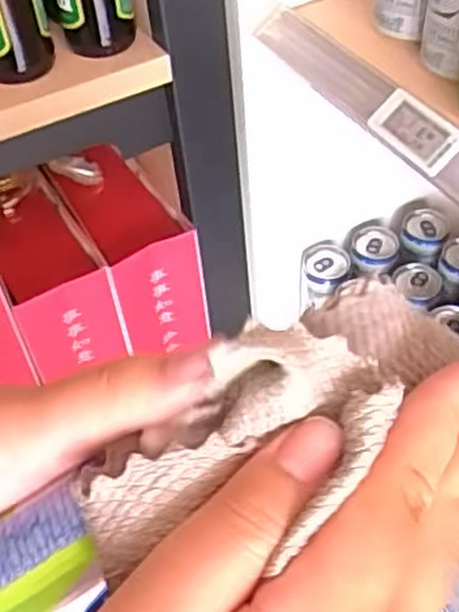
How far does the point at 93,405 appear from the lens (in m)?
0.198

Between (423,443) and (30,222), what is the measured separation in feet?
2.464

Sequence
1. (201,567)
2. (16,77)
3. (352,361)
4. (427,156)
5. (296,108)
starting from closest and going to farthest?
(201,567), (352,361), (427,156), (16,77), (296,108)

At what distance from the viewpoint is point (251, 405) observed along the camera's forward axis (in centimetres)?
18.4

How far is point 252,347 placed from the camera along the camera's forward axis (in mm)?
183

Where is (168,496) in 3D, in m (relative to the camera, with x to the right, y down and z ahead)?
(-0.015, 0.047, 0.186)

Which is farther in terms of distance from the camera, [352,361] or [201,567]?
[352,361]

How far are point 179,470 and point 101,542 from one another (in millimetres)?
27

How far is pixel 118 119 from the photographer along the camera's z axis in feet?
2.153

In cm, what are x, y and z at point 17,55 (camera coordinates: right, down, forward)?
(-16.2, -19.2, 57.9)

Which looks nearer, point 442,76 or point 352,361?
point 352,361

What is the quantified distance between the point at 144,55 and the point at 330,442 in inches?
20.25

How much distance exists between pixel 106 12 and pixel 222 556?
54.9cm

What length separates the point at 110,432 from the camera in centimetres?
19.8

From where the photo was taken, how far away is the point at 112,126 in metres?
0.664

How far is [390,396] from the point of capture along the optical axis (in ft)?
0.602

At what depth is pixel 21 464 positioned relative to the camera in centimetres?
20.5

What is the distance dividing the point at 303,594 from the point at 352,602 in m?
0.011

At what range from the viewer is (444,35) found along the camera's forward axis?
53.4 cm

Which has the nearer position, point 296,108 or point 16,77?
point 16,77

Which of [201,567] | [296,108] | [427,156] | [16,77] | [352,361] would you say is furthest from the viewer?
[296,108]

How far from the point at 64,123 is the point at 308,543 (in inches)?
20.37

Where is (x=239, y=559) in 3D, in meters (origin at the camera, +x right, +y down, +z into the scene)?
(0.002, 0.056, 0.168)
